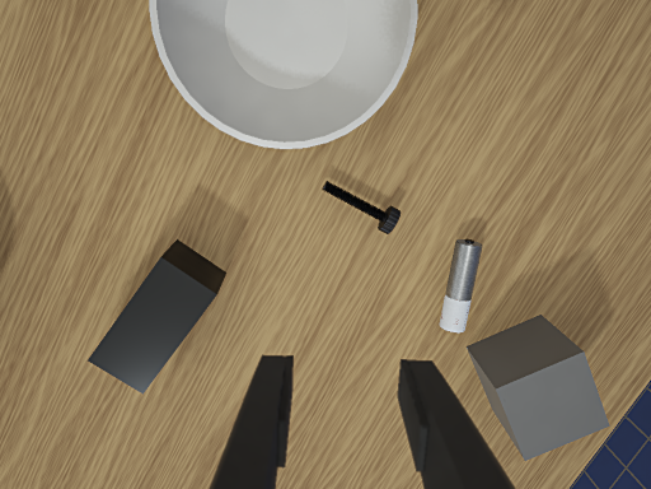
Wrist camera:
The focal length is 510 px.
Q: what's the real distance the block at pixel <158, 316> to the bolt at pixel <366, 208>
[millimetres]
A: 118
Q: Is the block at pixel <158, 316> more distant from the camera than 120 millimetres?
A: yep
Q: How far off is the point at <32, 75> from whoever took this picture? [millimetres]
A: 251
Q: I'd like the distance from the camera to the battery at pixel <460, 285>. [millimetres]
A: 276
Q: How far does the camera sit from the bolt at pixel <366, 208>? [millimetres]
A: 267
Q: Say the depth of the point at <452, 102>. [millimetres]
A: 264
Q: Guess how far the bowl at pixel <285, 63> is from the lens. [millimetres]
A: 251
Q: What is the depth value of the point at <431, 246>? [millimetres]
A: 284
